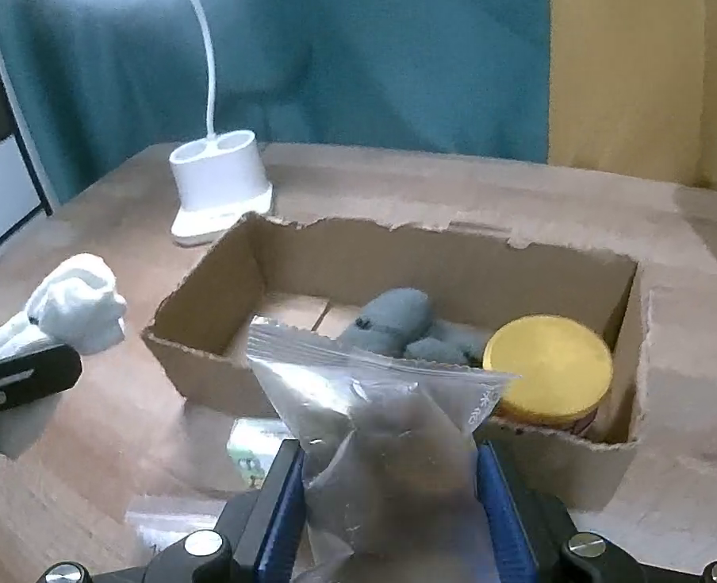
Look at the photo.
(1) point (200, 163) or point (75, 17) nearer to camera
Solution: point (200, 163)
(2) How far into the scene is point (93, 499), counting from the camera? Give it in centimetres.
Solution: 24.5 centimetres
(3) How far back from the lens is point (147, 335)? Give it in centimetres.
Solution: 25.5 centimetres
(4) Report the depth value at point (182, 420). Give it in centimetres.
Solution: 28.7 centimetres
(5) How much more distant from the viewpoint is point (29, 76) than point (496, 488)? Give it in centimetres.
Solution: 42.7 centimetres
(6) Measure the straight-line distance from point (200, 163) to point (147, 335). Give it in centimetres.
Solution: 24.8 centimetres
